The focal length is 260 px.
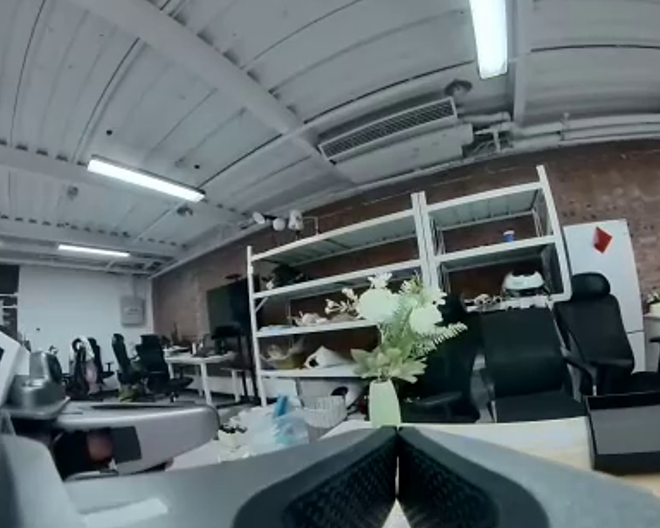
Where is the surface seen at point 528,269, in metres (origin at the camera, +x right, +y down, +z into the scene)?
(1.670, -0.001, 1.793)

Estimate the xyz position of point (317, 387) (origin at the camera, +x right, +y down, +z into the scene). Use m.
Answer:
(-0.197, 1.416, 2.844)

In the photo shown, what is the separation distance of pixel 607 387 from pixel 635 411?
3.254 feet

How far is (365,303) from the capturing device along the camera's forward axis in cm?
46.8

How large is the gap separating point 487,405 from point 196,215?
4.304 m

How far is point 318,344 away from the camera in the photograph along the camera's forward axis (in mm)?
2757

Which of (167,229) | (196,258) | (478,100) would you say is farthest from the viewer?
(196,258)

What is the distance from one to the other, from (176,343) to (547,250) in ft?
18.533

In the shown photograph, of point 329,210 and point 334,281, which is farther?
point 329,210

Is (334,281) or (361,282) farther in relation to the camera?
(361,282)

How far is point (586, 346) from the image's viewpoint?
3.120 ft

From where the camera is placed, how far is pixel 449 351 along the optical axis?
1.326 meters

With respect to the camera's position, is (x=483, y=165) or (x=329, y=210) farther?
(x=329, y=210)

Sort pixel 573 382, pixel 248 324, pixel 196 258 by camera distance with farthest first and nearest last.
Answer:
1. pixel 196 258
2. pixel 248 324
3. pixel 573 382

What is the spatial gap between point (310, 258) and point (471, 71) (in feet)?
7.969

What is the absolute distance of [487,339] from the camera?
1.284 metres

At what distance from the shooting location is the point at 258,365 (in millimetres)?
2676

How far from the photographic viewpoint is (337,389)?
86.08 inches

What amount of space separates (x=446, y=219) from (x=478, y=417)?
1.633m

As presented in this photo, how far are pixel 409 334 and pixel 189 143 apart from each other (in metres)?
2.871

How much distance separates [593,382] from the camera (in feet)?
2.242

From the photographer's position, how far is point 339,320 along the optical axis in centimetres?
229.5

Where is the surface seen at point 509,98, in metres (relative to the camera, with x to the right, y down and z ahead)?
(1.479, -1.558, 1.791)
